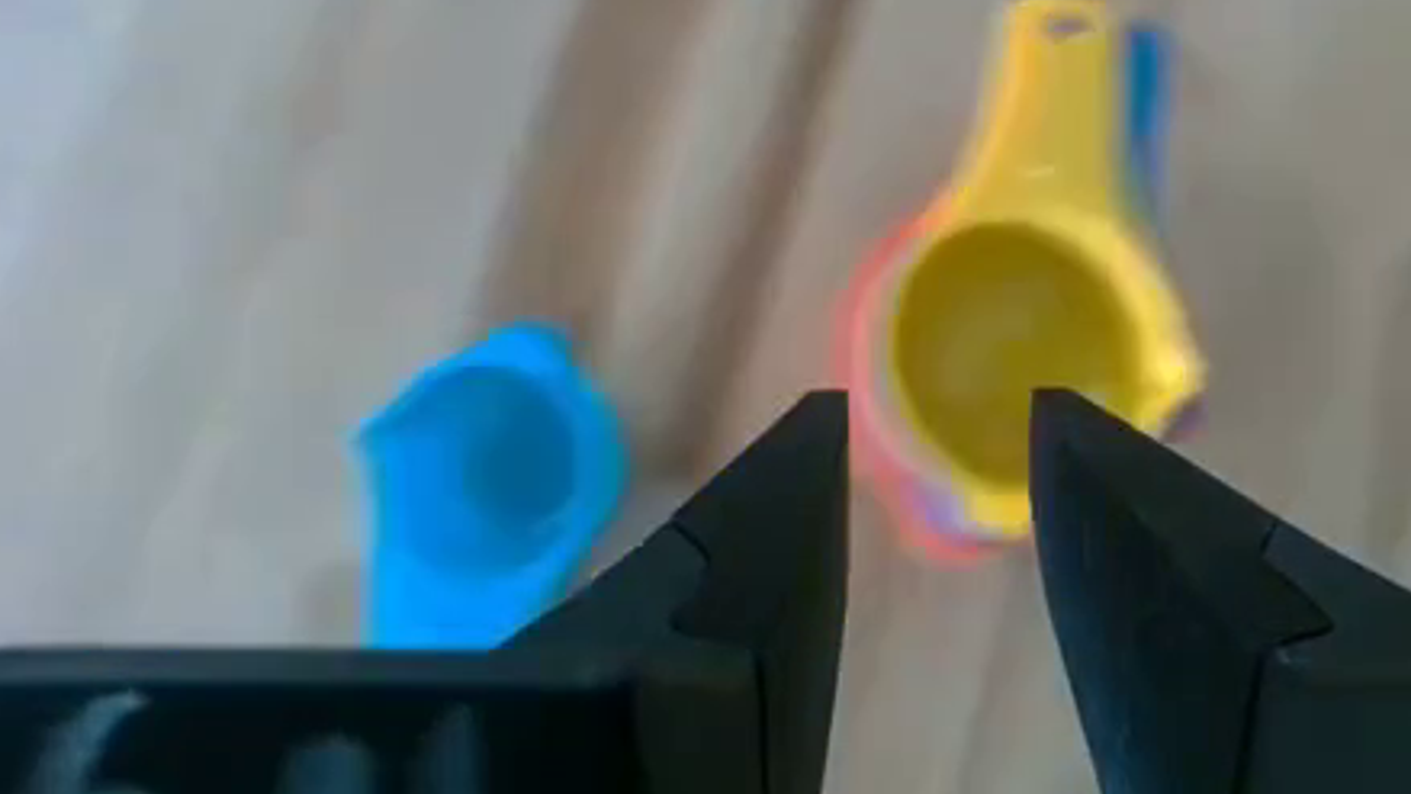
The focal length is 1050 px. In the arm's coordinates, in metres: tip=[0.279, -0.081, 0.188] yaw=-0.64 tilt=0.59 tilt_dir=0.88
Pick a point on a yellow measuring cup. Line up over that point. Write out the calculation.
Yellow measuring cup: at (1036, 303)
Spot straight below the gripper: (885, 483)
Offset right in the image ≈ 0.039 m
Offset up in the image ≈ 0.044 m
Image right, in the arm's axes = (cos(yaw), sin(yaw)) = (cos(-0.64), sin(-0.64)) = (0.802, -0.597)
Image up, in the arm's axes = (-sin(yaw), cos(yaw)) = (0.597, 0.802)
Move = offset right × image right + offset up × image up = 0.039 × (0.802, -0.597) + 0.044 × (0.597, 0.802) = (0.058, 0.012) m
Goal = tip + move = (0.279, -0.081) + (0.058, 0.012) = (0.337, -0.069) m
Length of the move = √(0.058² + 0.012²) = 0.059 m
Lined up before moving (within 0.02 m)? 0.059 ≥ 0.02, so no
